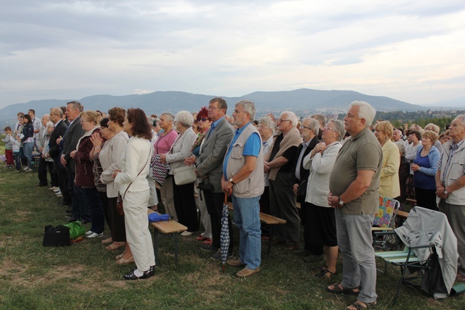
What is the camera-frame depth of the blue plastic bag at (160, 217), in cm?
527.3
